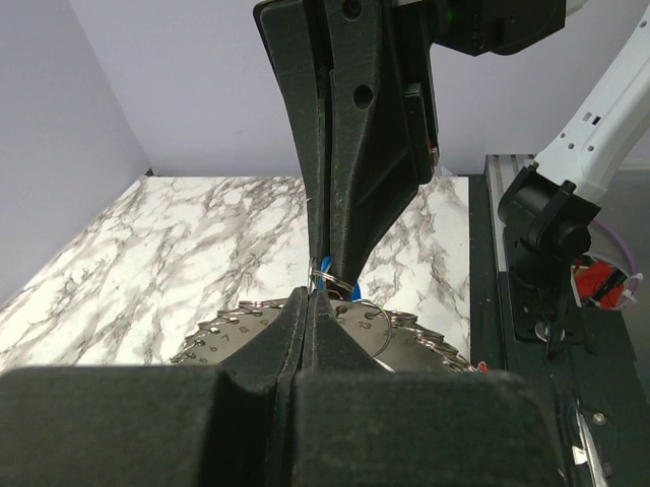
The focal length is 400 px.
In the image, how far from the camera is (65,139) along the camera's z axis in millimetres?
726

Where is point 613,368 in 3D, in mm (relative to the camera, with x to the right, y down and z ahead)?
(292, 123, 402)

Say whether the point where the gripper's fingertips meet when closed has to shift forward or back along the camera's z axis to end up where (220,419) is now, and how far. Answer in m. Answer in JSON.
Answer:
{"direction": "back", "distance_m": 0.110}

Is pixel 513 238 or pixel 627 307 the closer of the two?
pixel 627 307

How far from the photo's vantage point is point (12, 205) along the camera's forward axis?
645mm

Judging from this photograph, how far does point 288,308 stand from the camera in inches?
4.71

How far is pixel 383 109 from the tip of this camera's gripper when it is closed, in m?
0.090

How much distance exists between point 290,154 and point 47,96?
1.456 feet

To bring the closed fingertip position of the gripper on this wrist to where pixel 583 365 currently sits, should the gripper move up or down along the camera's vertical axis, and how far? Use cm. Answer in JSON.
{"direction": "down", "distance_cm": 10.4}

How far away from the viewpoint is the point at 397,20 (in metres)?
0.168

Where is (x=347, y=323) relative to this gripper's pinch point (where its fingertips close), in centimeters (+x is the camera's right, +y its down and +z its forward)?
(1.4, 1.0, 0.4)

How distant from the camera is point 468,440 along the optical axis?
0.030 metres

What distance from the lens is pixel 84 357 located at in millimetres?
523

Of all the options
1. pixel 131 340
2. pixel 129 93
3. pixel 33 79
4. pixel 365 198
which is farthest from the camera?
pixel 129 93

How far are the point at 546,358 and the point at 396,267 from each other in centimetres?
21.6

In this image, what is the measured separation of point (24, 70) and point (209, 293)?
49.2 cm

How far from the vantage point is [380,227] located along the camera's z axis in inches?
7.56

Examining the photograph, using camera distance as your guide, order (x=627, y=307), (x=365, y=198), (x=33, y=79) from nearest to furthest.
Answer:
(x=365, y=198), (x=627, y=307), (x=33, y=79)

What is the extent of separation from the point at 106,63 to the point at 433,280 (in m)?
0.757

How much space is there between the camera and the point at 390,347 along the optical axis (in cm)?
15.3

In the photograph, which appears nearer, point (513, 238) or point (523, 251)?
point (523, 251)

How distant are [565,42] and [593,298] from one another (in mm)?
386

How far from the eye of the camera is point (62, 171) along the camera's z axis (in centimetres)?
72.6

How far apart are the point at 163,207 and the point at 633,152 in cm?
84.8

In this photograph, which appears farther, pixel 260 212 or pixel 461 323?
pixel 260 212

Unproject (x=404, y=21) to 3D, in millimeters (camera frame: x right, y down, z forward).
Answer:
(33, -97, 169)

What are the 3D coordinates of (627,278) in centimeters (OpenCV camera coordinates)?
(37.0, 3.7, 48.6)
